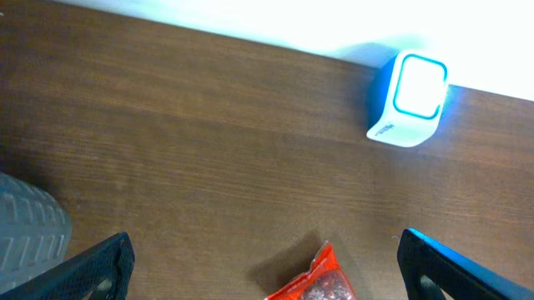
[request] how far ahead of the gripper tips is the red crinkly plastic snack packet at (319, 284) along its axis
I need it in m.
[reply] ~0.154 m.
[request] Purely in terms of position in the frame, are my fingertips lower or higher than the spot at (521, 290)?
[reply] Higher.
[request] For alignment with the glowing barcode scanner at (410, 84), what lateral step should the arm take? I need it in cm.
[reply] 20.5 cm to the right.
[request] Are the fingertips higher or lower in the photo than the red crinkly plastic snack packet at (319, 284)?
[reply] Higher.
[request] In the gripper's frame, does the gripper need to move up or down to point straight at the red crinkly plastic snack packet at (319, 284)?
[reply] Down.
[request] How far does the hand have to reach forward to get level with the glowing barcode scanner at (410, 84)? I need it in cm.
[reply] ~32.0 cm.
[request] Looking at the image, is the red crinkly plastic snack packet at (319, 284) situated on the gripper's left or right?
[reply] Right.
